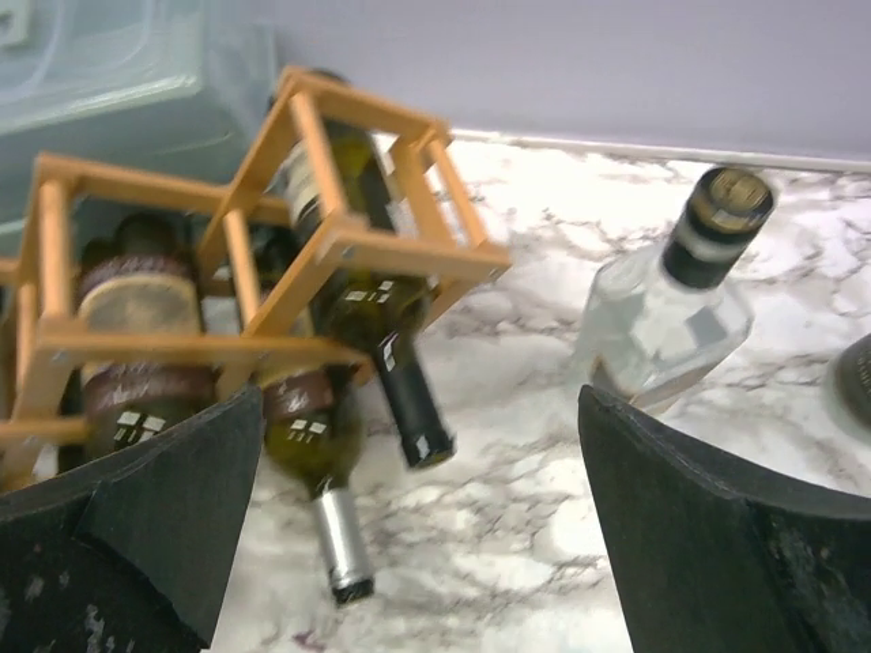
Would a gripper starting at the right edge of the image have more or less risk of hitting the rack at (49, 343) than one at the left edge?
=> less
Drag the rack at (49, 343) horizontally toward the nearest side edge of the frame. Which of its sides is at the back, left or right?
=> right
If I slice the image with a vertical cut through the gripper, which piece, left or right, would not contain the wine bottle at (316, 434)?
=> right
